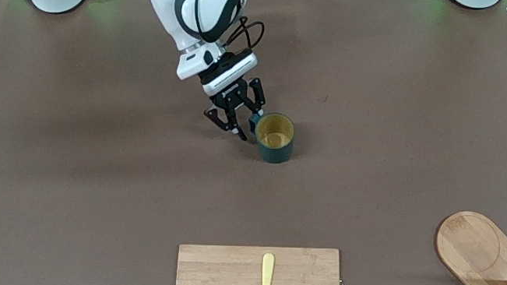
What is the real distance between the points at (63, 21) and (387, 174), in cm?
87.9
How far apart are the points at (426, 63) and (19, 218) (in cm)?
98.9
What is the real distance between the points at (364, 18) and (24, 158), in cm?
87.3
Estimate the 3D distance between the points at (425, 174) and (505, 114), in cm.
24.9
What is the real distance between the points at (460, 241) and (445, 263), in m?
0.058
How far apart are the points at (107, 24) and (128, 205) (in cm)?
48.0
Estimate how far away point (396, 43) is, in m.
1.248
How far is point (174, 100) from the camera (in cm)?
120.1
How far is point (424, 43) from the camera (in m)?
1.243
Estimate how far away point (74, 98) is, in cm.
121.1
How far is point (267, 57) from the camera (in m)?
1.236
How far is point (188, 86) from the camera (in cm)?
121.3
